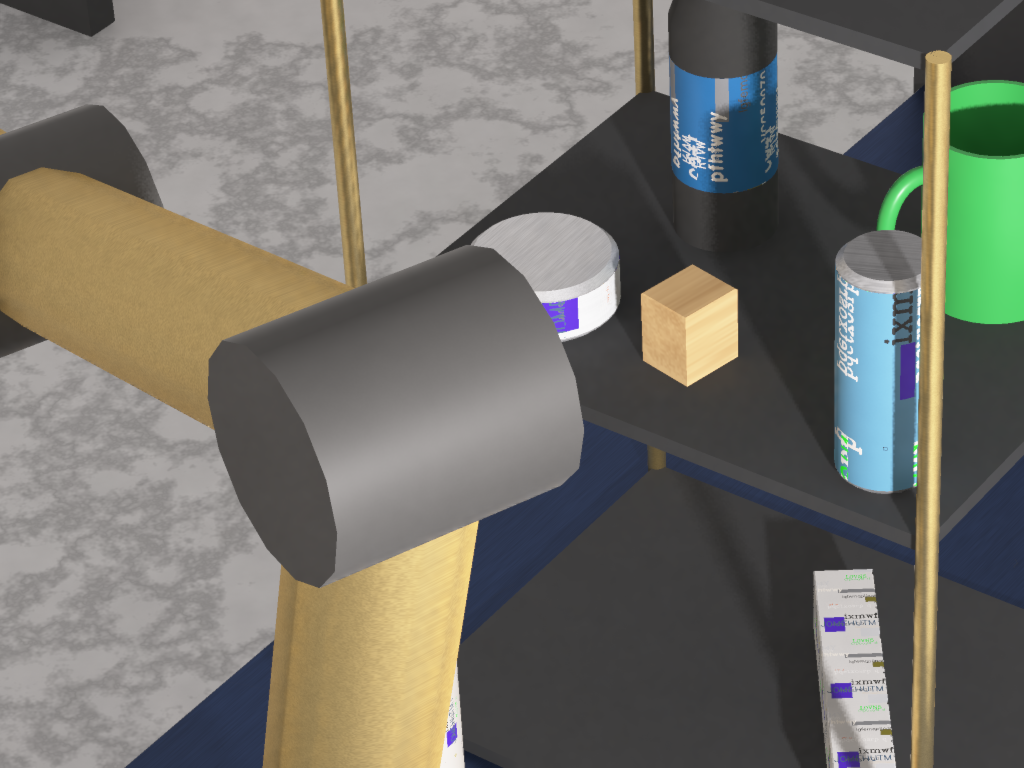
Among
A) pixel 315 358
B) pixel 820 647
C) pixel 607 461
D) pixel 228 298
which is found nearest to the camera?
pixel 315 358

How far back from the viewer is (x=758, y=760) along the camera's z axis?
2202 millimetres

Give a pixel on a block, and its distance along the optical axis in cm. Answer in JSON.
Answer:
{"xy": [689, 325], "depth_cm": 199.7}

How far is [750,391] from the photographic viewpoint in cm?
201.4

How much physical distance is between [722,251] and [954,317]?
0.143 m

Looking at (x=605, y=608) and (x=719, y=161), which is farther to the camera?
(x=605, y=608)

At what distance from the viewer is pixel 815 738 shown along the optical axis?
221.5 cm

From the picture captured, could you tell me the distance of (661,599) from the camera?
2325 millimetres

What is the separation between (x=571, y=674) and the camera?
7.454 ft

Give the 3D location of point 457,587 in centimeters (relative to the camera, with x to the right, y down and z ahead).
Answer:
(-2.4, 8.8, 163.0)

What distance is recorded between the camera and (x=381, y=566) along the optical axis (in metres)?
1.586

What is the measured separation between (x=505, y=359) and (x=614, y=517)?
0.862 m

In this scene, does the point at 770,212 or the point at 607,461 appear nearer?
the point at 770,212

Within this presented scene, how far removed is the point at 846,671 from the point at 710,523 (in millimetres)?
216

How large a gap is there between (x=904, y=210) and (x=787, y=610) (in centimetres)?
29.5

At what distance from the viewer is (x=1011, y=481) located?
2418 millimetres

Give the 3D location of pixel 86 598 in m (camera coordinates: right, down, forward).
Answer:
(-0.405, 0.204, 3.577)

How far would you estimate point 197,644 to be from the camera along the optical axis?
351.5 centimetres
